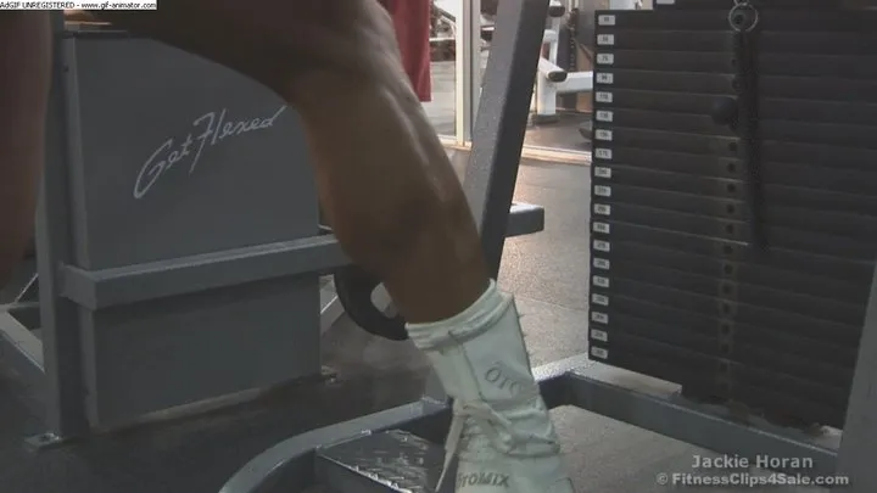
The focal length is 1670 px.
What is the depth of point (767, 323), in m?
1.950
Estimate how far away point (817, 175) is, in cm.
187.2
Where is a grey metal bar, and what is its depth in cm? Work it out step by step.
Location: (229, 265)
Edges: (61, 291), (543, 218)
Size in pixels = √((543 - 61)² + (291 - 218)²) = 487 px
Actual size ≈ 67.6 cm
Depth = focal length · actual size / size in pixels = 1670 · 67.6 / 487 = 231.8 cm
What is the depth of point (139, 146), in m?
2.267
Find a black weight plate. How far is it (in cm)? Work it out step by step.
Location: (737, 252)
Edges: (596, 233), (871, 274)
Size in pixels = √((871 - 596)² + (274 - 233)²) = 278 px
Actual size ≈ 32.6 cm
Depth = focal length · actual size / size in pixels = 1670 · 32.6 / 278 = 195.8 cm
